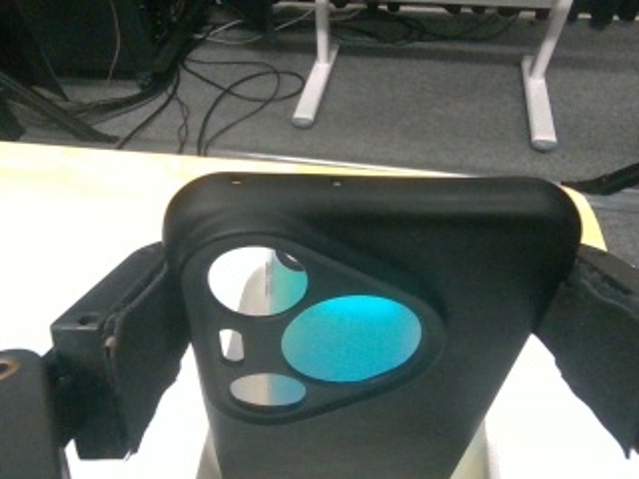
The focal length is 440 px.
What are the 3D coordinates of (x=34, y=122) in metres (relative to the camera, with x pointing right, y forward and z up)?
(-0.946, 1.430, 0.389)

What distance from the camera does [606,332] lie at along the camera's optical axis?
74 mm

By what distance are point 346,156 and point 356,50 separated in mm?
608

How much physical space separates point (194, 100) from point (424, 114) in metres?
0.800

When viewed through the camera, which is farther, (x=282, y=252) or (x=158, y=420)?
(x=158, y=420)

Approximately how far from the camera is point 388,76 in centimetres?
158.9

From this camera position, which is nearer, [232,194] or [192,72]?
[232,194]

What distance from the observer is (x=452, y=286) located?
0.081 meters

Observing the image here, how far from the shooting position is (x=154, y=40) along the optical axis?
1487 millimetres

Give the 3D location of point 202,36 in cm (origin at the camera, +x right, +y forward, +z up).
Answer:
(-48.8, 180.2, 84.7)

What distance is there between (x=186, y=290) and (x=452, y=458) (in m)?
0.093

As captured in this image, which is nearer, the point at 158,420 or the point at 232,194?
the point at 232,194

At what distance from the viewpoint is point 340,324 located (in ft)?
0.280

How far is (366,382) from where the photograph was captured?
94 millimetres

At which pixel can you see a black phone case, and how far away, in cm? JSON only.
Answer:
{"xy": [366, 330], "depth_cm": 8.6}

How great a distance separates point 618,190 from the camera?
113.2cm

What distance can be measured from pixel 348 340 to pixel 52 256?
0.303m

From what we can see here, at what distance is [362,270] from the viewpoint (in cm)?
7.6
